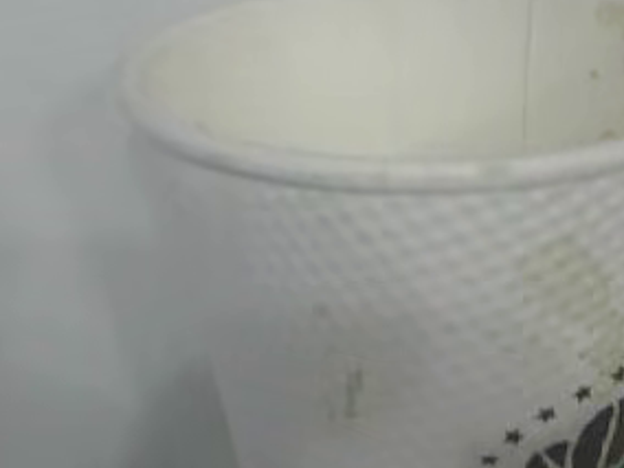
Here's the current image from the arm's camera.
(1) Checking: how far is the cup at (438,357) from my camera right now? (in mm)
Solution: 133 mm.
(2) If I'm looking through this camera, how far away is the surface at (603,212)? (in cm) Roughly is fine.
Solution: 12 cm.
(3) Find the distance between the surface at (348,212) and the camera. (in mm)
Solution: 124 mm.
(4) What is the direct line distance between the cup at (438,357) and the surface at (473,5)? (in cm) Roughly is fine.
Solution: 8 cm.
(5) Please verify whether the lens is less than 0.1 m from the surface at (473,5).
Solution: No.
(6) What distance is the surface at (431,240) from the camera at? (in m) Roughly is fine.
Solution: 0.12 m.
